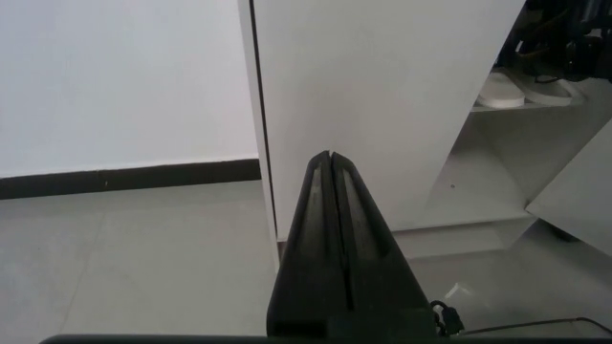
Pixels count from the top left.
What's nearer the camera in this picture, the surface at (75, 275) or the surface at (36, 74)? Answer: the surface at (36, 74)
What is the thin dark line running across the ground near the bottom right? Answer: a cable
The surface at (43, 240) closer than the surface at (562, 98)? Write 1 for yes and 0 for no. Answer: 0
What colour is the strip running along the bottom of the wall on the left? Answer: black
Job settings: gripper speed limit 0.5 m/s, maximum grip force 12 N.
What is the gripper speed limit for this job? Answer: 0.5 m/s
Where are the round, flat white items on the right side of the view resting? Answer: on a shelf
